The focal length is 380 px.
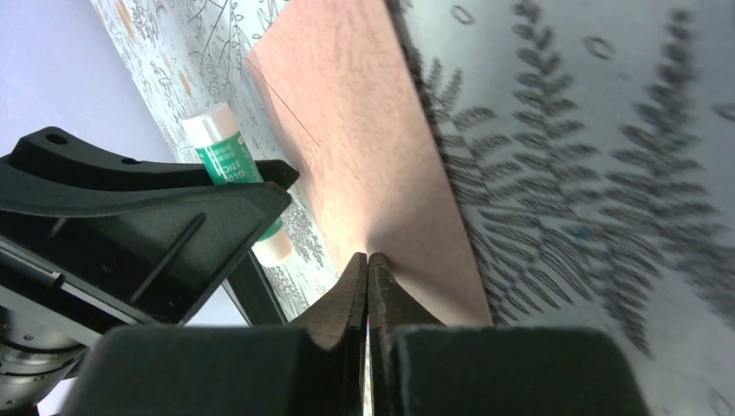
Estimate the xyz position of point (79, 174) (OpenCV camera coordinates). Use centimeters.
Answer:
(-13.5, -1.7, 17.1)

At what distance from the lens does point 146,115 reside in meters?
0.667

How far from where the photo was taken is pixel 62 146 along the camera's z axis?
0.171 metres

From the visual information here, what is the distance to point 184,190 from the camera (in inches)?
6.02

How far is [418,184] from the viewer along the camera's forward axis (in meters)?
0.104

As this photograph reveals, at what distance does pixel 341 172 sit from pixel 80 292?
0.117 meters

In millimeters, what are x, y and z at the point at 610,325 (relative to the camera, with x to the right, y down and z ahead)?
(49, 23, 76)

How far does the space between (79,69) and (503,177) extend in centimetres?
76.2

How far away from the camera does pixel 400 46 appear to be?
86 millimetres

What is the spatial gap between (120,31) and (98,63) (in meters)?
0.221

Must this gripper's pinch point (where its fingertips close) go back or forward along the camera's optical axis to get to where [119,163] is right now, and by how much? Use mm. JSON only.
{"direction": "forward", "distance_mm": 27}

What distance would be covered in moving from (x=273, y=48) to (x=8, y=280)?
0.136 metres

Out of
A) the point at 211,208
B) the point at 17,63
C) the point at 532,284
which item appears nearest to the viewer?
the point at 532,284

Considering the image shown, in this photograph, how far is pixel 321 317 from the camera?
0.081 meters

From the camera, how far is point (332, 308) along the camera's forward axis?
0.086m

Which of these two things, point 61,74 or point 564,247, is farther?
point 61,74

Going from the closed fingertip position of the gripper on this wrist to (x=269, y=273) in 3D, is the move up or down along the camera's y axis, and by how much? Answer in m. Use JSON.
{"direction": "down", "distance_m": 0.048}

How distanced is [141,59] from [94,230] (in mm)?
361

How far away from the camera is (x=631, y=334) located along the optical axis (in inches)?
2.88

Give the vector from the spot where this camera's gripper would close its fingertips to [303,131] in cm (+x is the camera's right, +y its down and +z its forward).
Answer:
(-2.6, -5.1, 0.2)

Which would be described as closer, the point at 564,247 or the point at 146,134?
the point at 564,247

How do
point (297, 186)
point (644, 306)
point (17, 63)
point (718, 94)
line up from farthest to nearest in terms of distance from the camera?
point (17, 63) → point (297, 186) → point (644, 306) → point (718, 94)

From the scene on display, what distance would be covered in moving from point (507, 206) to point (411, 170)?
30mm

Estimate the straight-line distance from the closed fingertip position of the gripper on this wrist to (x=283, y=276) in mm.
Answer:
214

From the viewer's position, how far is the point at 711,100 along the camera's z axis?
4.7 centimetres

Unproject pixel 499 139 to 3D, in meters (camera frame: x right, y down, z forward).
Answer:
(0.026, -0.015, 0.076)

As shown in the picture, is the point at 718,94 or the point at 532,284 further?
the point at 532,284
